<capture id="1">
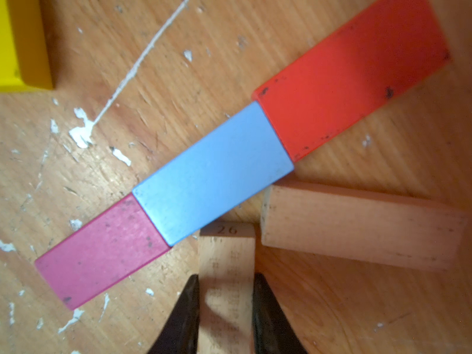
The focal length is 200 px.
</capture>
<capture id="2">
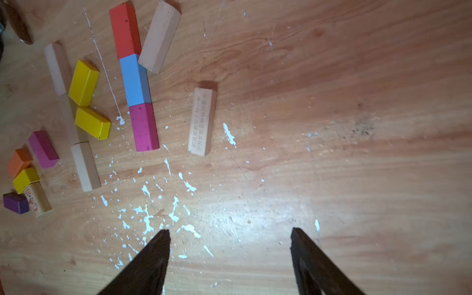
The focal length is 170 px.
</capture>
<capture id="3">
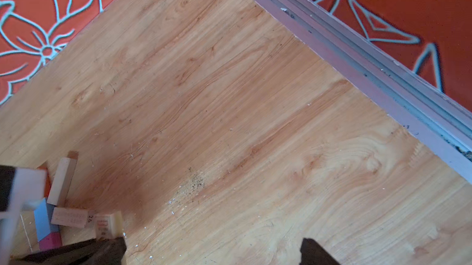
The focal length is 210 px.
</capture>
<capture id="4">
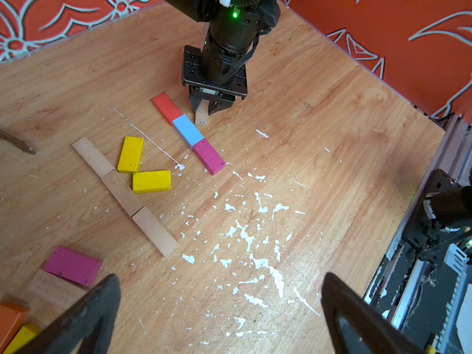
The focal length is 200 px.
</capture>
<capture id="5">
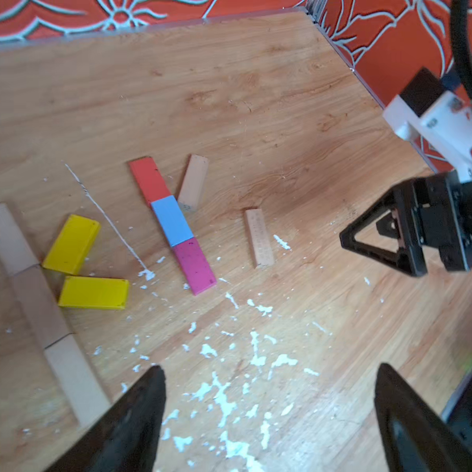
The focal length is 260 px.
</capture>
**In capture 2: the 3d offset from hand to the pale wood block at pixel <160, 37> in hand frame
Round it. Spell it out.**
left by nine centimetres, up by eleven centimetres and forward by seventeen centimetres

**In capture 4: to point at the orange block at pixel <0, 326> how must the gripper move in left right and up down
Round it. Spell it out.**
left by twenty-five centimetres and down by sixteen centimetres

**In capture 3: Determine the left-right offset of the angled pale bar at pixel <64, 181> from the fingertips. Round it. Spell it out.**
left by twenty-six centimetres

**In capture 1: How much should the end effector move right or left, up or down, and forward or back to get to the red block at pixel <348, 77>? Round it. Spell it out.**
right by four centimetres, up by eight centimetres and forward by one centimetre

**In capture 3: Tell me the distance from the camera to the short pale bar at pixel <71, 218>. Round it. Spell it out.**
thirty-three centimetres

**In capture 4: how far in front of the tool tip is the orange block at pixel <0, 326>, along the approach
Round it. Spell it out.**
seven centimetres

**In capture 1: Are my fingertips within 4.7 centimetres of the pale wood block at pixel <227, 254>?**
yep

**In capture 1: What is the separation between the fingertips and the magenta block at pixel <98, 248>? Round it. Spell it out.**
six centimetres

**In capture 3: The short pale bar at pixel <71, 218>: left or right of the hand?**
left

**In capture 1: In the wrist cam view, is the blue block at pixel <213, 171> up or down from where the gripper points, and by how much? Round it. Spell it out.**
up by five centimetres

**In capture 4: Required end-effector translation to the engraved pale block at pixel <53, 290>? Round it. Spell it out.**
left by twenty-one centimetres, down by fifteen centimetres and forward by ten centimetres

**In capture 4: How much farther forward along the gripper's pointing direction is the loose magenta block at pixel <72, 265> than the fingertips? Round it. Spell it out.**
twelve centimetres

